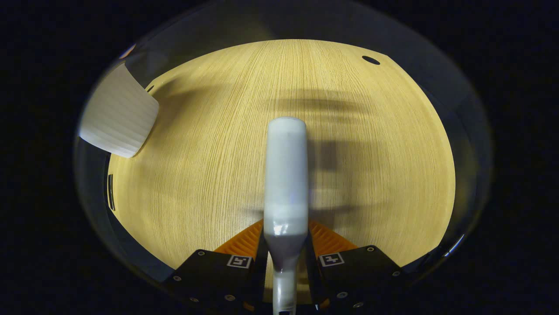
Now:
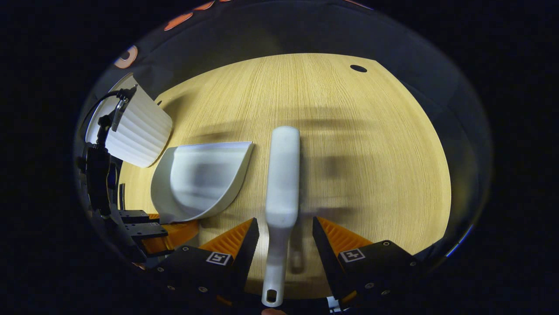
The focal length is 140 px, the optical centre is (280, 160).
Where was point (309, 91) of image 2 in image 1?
[317, 75]
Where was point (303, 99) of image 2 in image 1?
[310, 83]
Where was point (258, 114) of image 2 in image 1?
[254, 98]
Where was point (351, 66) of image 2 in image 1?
[363, 57]
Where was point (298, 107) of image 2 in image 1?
[304, 92]
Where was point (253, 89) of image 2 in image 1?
[251, 71]
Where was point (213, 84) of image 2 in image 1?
[207, 66]
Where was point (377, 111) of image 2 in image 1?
[391, 106]
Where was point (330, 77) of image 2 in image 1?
[340, 64]
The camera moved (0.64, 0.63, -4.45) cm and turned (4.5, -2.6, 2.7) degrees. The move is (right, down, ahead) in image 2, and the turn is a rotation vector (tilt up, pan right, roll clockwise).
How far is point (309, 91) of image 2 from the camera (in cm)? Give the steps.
In image 1: (317, 75)
Lens distortion: too large to triangulate
Estimated depth ≈ 25.3 cm
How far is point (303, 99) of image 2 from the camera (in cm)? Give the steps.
In image 1: (310, 83)
Lens distortion: too large to triangulate
Estimated depth ≈ 24.6 cm
